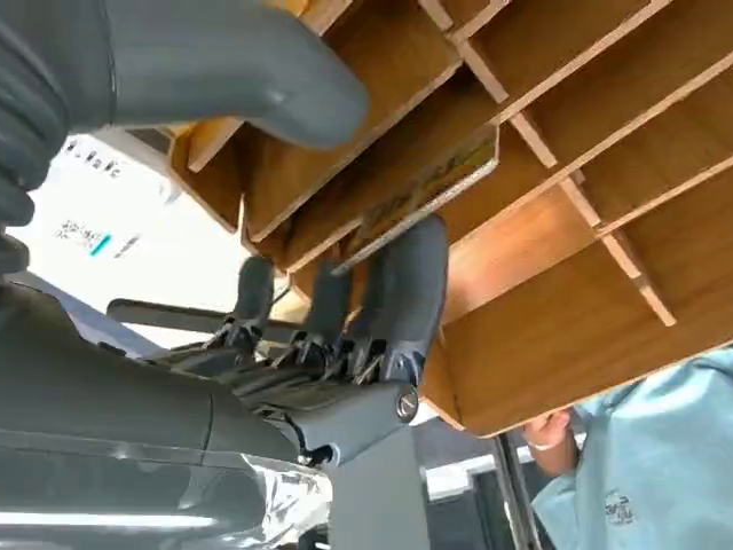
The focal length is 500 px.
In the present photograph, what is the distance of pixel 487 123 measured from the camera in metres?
0.148

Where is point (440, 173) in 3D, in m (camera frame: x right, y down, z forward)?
(0.023, -0.032, 0.157)

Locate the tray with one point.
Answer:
[679, 264]

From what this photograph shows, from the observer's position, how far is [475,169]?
5.73 inches

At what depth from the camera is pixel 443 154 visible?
0.160 metres

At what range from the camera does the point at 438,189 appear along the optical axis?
15.4 centimetres

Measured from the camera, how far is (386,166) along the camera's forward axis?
0.178m

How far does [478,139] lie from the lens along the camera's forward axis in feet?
0.491

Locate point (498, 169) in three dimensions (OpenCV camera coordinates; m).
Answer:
(0.044, -0.036, 0.167)

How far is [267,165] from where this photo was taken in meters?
0.192

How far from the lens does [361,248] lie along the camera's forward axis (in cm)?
16.7

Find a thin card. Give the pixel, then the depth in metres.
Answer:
[428, 189], 0.157 metres
